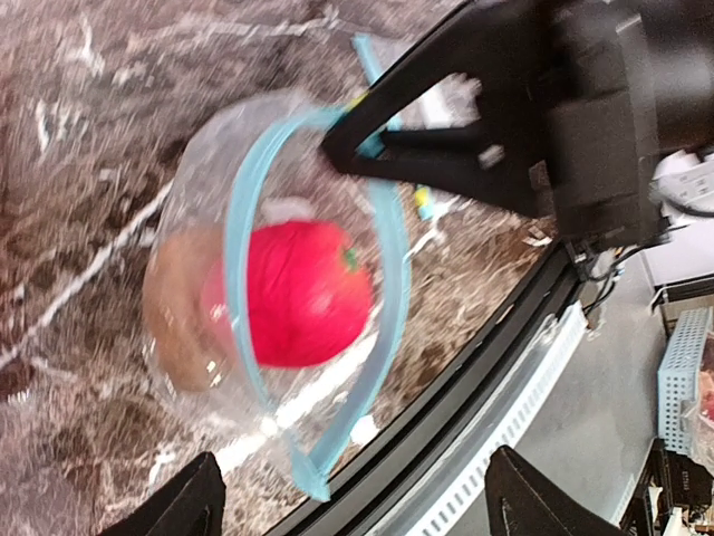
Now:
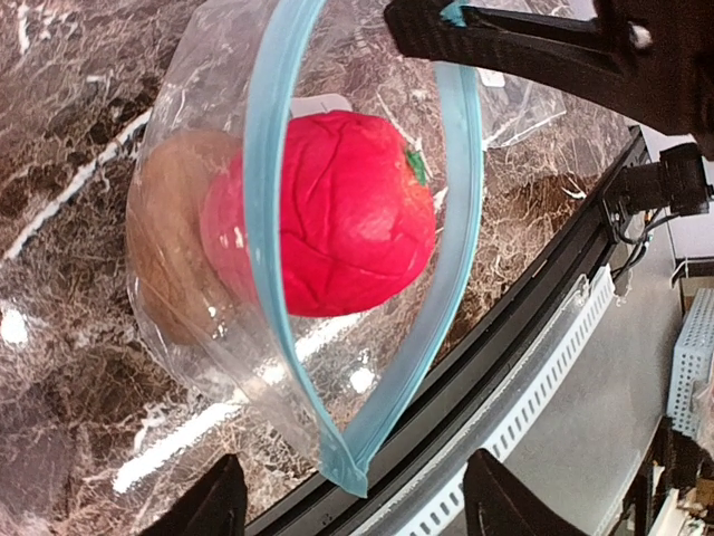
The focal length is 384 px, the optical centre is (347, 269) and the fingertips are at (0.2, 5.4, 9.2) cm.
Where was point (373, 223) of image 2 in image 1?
[317, 303]
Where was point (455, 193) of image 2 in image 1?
[387, 271]
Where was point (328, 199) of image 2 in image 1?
[285, 288]
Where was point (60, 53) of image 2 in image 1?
[76, 148]
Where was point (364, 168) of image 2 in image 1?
[309, 264]
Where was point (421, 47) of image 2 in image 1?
[350, 169]
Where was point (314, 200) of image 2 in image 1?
[275, 289]
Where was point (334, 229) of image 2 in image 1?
[289, 308]
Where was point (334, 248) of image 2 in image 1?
[290, 321]
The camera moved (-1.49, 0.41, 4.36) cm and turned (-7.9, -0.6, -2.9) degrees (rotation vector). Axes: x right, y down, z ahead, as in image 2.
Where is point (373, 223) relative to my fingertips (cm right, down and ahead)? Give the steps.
In image 1: (317, 303)
Lens distortion: small
With the camera's turn undone = (317, 303) rotated by (7.9, 0.6, 2.9) degrees = (321, 249)
Disparity in x = 321 - 373 = -52 px
Pixels from centre = 321 - 347 = -26 px
Depth = (focal length * move right - pixels from centre * move ahead) / disparity = (384 * (-1.49) - (-26) * 4.36) / (-52) = (-572.16 - (-113.36)) / (-52) = -458.8 / (-52) = 8.8 cm
Right of the camera = (x - centre x) * depth / focal length = (373 - 347) * 8.8 / 384 = 0.6 cm
Down from the camera = (y - centre y) * depth / focal length = (223 - 269) * 8.8 / 384 = -1.1 cm
From the fingertips = (right, down, depth) - fingertips = (0.6, -1.1, 8.8) - (0.2, 5.4, 9.2) = (0.4, -6.5, -0.4) cm
Between the fingers? no
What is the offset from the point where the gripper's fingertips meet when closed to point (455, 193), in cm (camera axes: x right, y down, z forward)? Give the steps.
In image 1: (387, 271)
Lens distortion: too large to triangulate
Depth ≈ 11.7 cm
Right of the camera = (x - centre x) * depth / focal length = (455 - 347) * 11.7 / 384 = 3.3 cm
Down from the camera = (y - centre y) * depth / focal length = (193 - 269) * 11.7 / 384 = -2.3 cm
From the fingertips = (right, down, depth) - fingertips = (3.3, -2.3, 11.7) - (0.2, 5.4, 9.2) = (3.1, -7.7, 2.5) cm
Between the fingers? no
